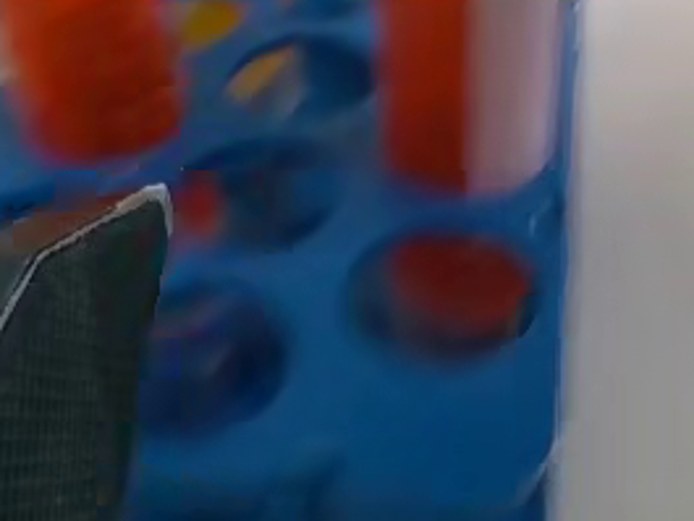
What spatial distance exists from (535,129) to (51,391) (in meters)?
0.103

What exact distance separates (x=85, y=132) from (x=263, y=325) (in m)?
0.053

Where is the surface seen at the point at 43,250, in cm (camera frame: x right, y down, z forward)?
(-2.3, -0.1, 8.0)

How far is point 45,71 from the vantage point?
17.3cm

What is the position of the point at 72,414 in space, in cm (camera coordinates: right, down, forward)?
(-2.0, 1.1, 8.0)

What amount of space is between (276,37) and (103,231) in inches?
4.89

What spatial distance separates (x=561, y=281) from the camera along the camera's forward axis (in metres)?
0.149

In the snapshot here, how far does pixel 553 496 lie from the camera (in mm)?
174

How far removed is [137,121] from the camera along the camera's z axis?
181 millimetres

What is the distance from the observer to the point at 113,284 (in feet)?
0.293

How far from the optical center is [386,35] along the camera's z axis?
15.7 centimetres

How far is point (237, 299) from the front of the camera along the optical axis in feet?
0.503

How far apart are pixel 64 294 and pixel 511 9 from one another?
87 millimetres

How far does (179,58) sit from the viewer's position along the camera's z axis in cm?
20.2

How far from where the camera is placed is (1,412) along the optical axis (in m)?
0.070

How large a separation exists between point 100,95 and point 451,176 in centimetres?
6.1

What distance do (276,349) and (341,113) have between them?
0.177 ft

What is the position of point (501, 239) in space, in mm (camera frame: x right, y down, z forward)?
(24, -3, 159)
